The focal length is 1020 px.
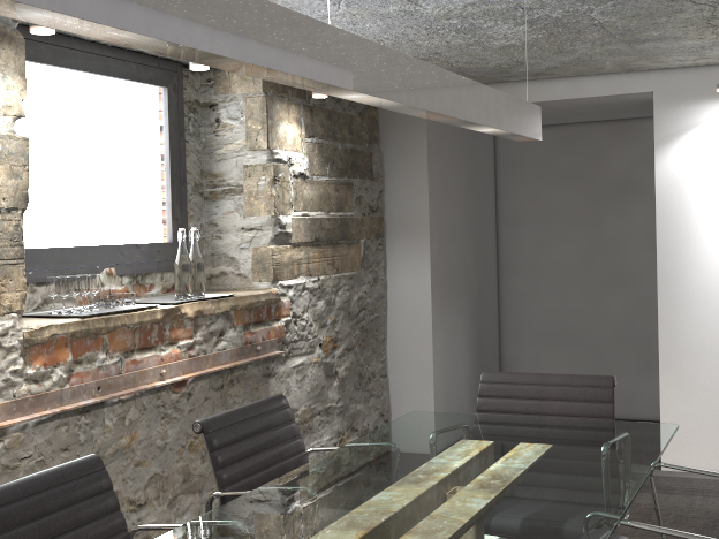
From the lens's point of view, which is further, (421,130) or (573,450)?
(421,130)

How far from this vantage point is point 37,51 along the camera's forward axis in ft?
12.8

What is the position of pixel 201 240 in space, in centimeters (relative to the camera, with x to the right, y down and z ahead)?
(-76, -14, 494)

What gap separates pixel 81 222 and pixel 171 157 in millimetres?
669

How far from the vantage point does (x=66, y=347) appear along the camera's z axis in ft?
11.4

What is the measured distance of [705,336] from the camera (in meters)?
5.34

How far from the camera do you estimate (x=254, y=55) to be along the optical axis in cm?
164

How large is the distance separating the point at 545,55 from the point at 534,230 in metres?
2.37

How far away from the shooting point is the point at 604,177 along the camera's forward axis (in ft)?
22.5

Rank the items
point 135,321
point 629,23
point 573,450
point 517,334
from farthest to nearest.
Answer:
point 517,334
point 629,23
point 135,321
point 573,450

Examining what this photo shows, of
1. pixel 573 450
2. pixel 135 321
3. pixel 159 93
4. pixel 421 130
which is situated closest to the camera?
pixel 573 450

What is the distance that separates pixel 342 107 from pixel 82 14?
4.31 m

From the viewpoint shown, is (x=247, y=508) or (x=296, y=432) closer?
(x=247, y=508)

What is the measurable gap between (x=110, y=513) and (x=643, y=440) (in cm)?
153

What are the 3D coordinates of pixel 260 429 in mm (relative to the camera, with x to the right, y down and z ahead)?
(-294, 477, 3076)

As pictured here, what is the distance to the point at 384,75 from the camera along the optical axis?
2125 millimetres

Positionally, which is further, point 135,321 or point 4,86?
point 135,321

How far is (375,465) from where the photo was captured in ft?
9.16

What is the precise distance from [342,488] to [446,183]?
152 inches

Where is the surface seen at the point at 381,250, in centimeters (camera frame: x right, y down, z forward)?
(13, -11, 599)

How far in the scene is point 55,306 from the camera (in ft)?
13.1

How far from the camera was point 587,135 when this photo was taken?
22.6 feet

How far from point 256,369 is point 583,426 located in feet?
6.08
